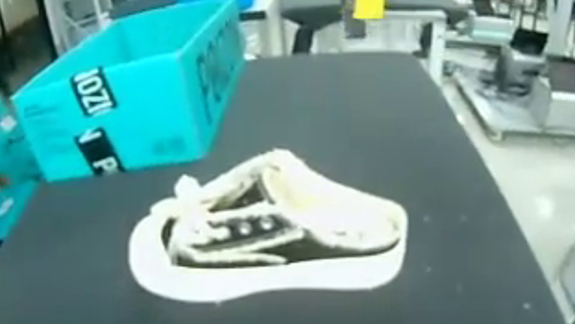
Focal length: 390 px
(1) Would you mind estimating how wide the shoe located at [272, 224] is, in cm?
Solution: My estimate is 12.0 centimetres.
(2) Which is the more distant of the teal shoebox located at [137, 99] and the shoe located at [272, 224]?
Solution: The more distant is the teal shoebox.
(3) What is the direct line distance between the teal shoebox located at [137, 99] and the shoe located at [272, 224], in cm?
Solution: Around 29.3 centimetres, point to point.
